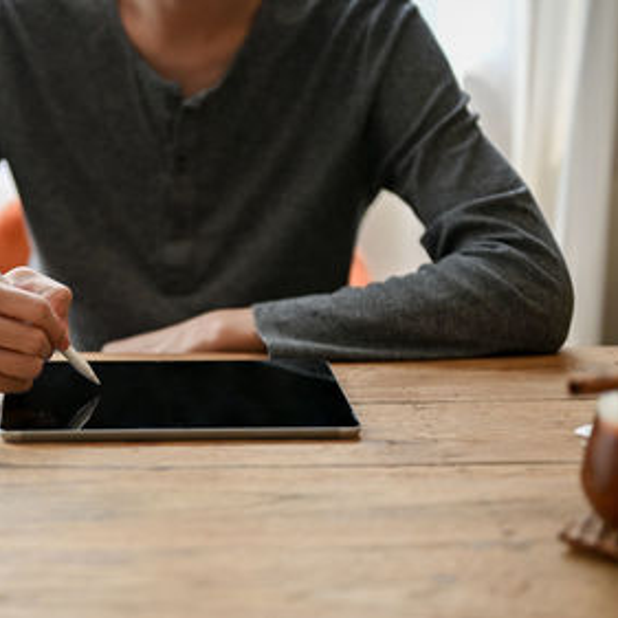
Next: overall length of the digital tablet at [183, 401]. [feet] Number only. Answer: 0.7
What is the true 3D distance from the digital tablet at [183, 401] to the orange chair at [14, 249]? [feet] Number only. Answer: 2.3
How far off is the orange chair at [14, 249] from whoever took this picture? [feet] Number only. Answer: 5.4
